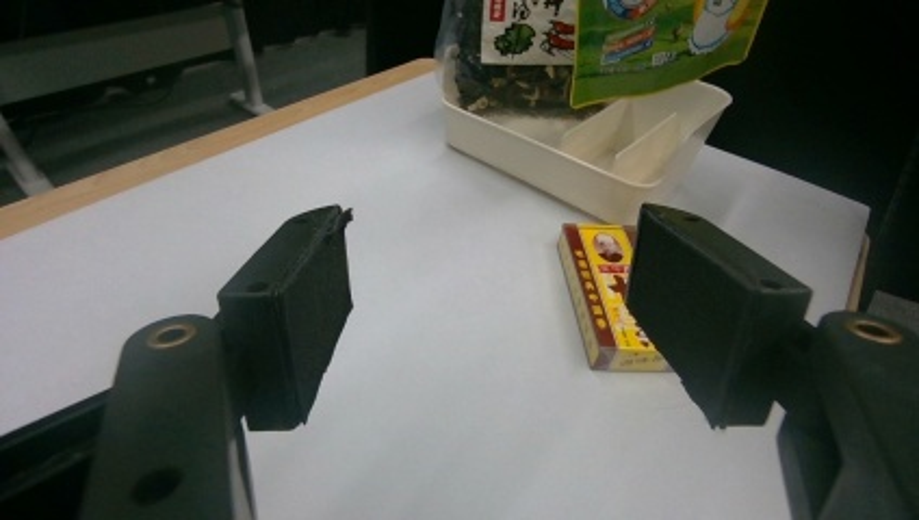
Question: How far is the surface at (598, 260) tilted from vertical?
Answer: approximately 89 deg

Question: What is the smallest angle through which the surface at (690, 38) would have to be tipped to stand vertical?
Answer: approximately 1 deg

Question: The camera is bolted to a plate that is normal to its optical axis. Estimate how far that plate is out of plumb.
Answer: approximately 43 deg

